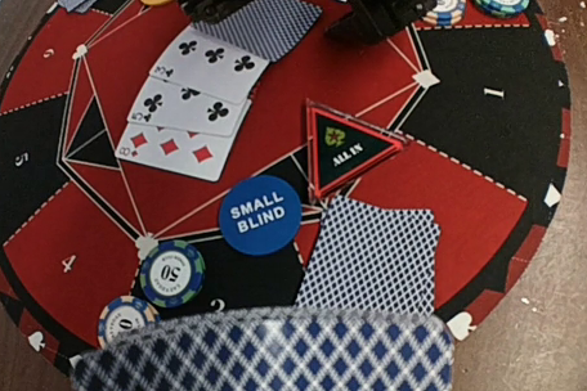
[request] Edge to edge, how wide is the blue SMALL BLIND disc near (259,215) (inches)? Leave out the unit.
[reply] 1.9
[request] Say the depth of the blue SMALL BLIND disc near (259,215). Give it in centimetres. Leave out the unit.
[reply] 24.6
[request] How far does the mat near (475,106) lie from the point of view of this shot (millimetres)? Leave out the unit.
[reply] 243
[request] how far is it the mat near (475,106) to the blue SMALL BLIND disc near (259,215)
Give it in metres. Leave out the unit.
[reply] 0.150
